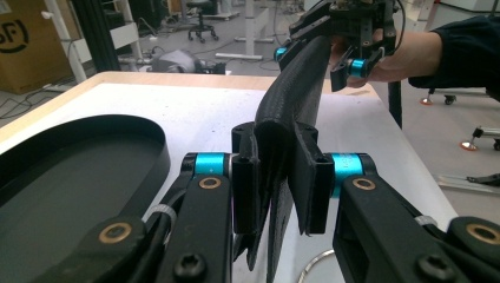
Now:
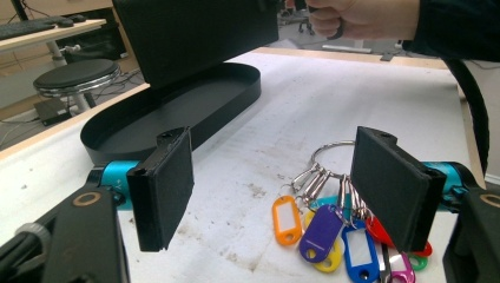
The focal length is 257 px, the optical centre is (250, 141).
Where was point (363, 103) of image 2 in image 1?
hidden
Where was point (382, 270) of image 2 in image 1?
out of view
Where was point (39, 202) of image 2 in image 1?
out of view
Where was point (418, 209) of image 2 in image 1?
on the gripper
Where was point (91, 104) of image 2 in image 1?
out of view
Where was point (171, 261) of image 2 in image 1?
out of view
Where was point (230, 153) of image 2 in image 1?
out of view
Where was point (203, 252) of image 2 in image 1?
out of view
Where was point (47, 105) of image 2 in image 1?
out of view
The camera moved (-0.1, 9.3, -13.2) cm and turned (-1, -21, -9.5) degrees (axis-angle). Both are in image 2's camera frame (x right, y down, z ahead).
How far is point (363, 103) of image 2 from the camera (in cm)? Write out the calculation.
Same point in image 1: hidden, so can't triangulate
Depth by eye ≈ 37.4 cm
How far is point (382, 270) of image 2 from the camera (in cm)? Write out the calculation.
Same point in image 1: out of view, so can't triangulate
Depth by eye ≈ 16.8 cm
